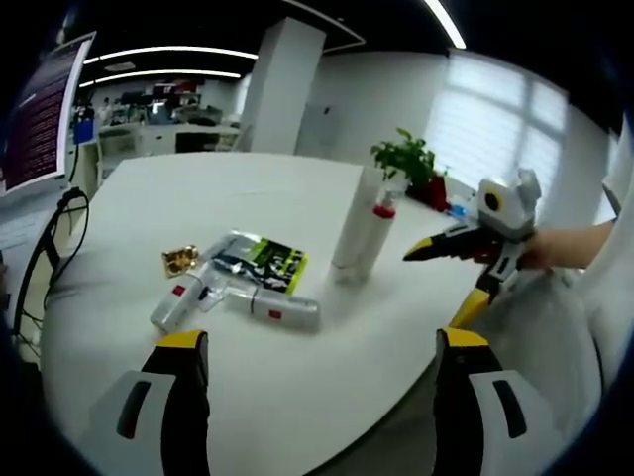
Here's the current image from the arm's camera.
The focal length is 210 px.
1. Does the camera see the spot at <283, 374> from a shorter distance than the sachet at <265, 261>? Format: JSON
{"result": true}
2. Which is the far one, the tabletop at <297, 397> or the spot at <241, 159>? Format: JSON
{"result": "spot at <241, 159>"}
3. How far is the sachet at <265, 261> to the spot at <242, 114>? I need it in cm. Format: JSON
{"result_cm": 332.6}
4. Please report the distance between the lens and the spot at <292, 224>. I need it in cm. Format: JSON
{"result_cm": 48.2}
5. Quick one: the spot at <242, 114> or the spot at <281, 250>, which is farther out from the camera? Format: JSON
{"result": "spot at <242, 114>"}
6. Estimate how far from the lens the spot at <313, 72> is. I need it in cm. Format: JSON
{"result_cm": 243.7}
